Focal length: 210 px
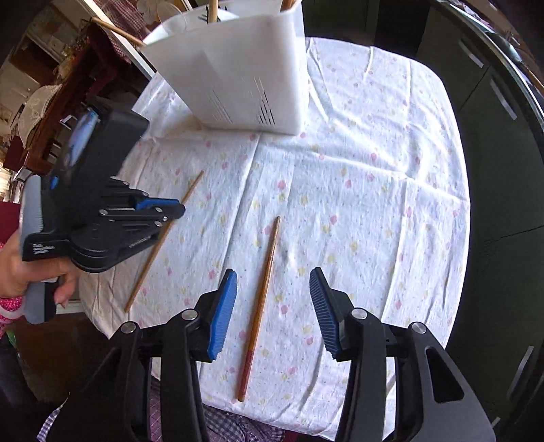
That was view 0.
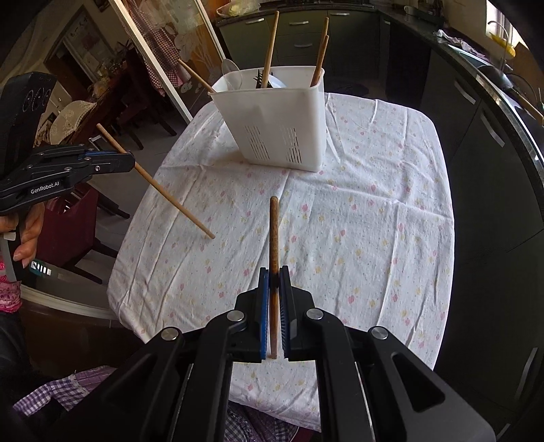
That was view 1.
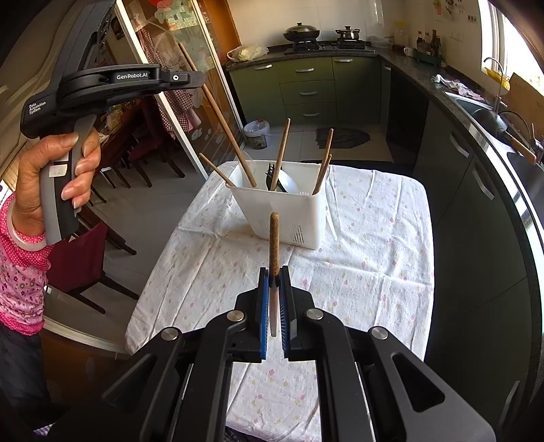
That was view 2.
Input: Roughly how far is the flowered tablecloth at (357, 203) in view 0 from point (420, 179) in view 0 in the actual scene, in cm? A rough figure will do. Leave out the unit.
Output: 9
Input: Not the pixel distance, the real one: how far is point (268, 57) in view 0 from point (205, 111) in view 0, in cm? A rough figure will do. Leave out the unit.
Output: 12
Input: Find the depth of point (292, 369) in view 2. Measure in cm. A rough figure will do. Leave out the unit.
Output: 27
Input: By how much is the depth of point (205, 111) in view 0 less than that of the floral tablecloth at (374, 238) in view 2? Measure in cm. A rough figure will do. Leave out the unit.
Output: 16
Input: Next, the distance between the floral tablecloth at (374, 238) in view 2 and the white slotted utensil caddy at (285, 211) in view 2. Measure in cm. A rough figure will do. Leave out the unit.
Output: 19
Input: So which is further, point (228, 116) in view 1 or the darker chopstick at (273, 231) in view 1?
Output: point (228, 116) in view 1
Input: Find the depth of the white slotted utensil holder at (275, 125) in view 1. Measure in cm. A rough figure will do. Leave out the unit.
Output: 25
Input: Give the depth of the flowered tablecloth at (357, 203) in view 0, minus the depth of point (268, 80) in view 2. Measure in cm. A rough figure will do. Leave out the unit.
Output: -126
